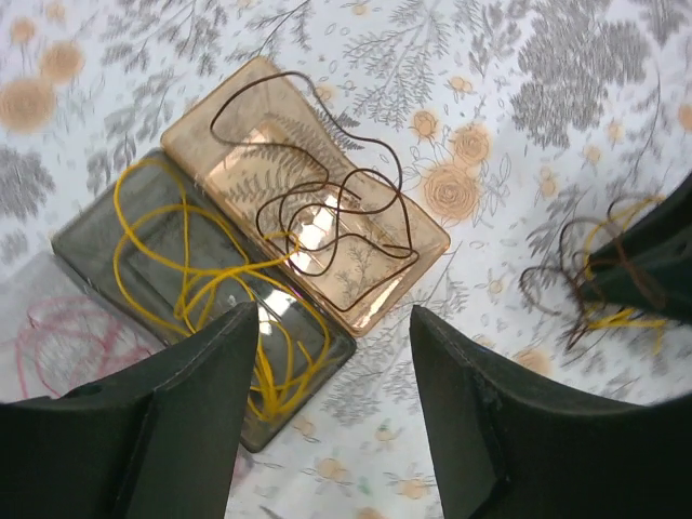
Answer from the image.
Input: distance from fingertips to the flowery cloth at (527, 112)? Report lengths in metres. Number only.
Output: 0.272
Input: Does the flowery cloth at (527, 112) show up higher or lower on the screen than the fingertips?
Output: higher
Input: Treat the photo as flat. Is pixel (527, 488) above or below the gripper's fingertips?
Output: below
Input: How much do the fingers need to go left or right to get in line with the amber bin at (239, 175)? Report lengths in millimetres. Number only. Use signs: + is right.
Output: -70
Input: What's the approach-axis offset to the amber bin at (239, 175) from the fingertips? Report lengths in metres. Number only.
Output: 0.161
